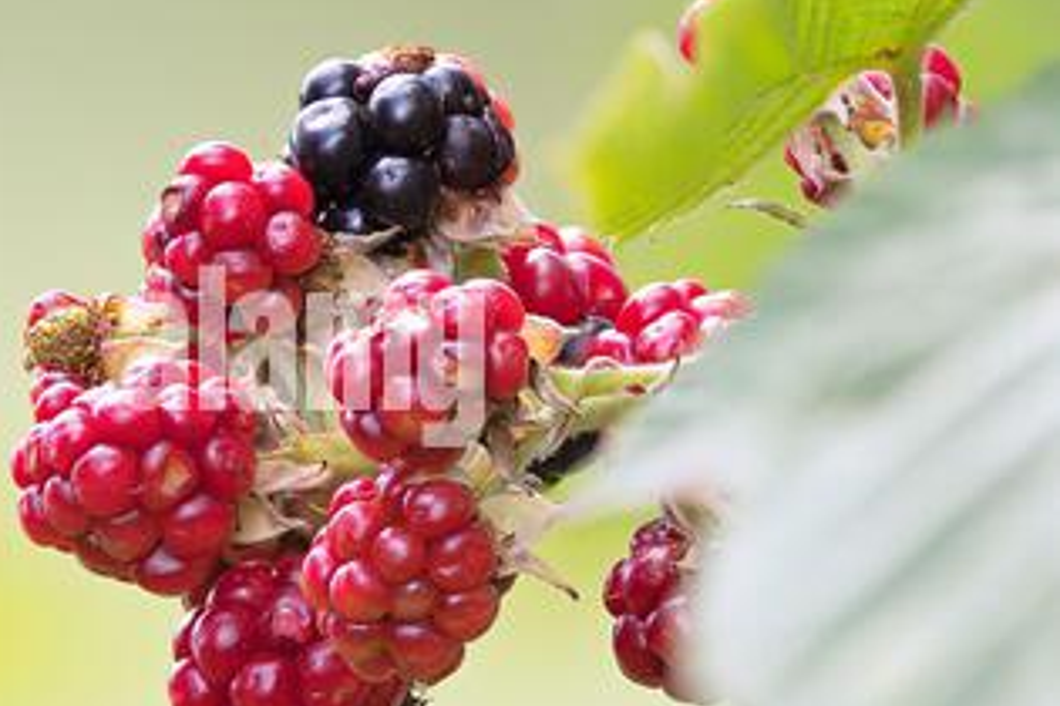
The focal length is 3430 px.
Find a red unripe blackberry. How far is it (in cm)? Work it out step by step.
Location: (139, 475)
Edges: (21, 516), (254, 432)
Size in the image = √((254 − 21)² + (516 − 432)²) = 248 px
True size ≈ 1.5 cm
Depth = focal length × true size / size in the image = 3430 × 1.5 / 248 = 20.7 cm
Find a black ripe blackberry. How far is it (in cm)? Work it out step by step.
Location: (398, 139)
Edges: (291, 152), (509, 122)
Size in the image = √((509 − 291)² + (152 − 122)²) = 220 px
True size ≈ 1.4 cm
Depth = focal length × true size / size in the image = 3430 × 1.4 / 220 = 21.8 cm
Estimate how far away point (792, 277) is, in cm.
12.7
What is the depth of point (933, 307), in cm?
12.5
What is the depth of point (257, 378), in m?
0.21
